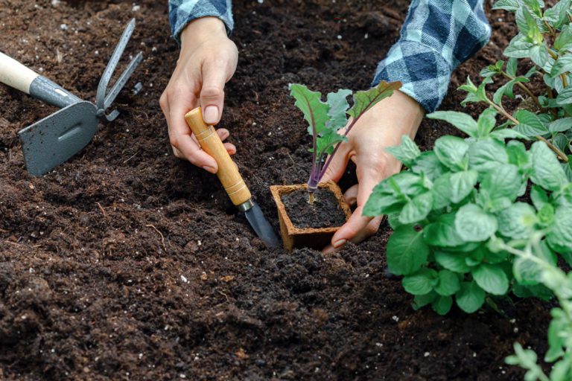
relative depth the surface at (x=16, y=18) wrt the kale seedling seen at (x=333, y=121): 30.7 cm
relative depth the surface at (x=344, y=289) wrt the surface at (x=415, y=210): 12.6 cm
the garden trowel seen at (x=231, y=177) z-depth: 86.6 cm
straight-line distance the surface at (x=415, y=210) to the kale seedling seen at (x=333, y=121): 19.5 cm
camera range to the biodegradable peat pot seen at (x=306, y=233): 82.7 cm
